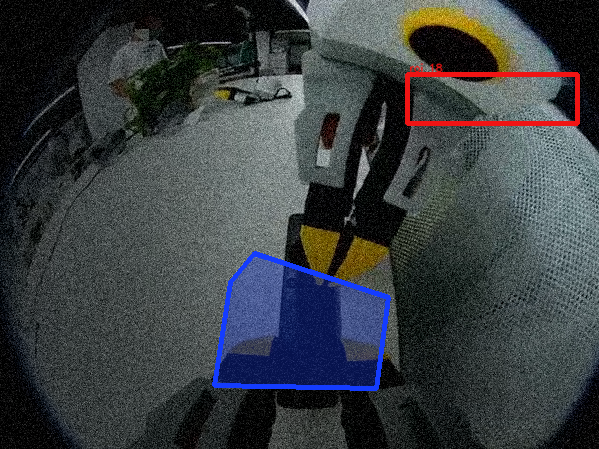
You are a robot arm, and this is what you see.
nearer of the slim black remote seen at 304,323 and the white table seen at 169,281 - The slim black remote
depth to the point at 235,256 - 162 mm
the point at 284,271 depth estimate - 141 mm
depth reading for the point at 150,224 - 183 mm
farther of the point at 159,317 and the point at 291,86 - The point at 291,86
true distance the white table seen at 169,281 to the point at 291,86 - 878 mm
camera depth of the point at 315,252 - 108 mm
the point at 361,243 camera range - 102 mm
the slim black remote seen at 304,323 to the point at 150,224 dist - 215 mm
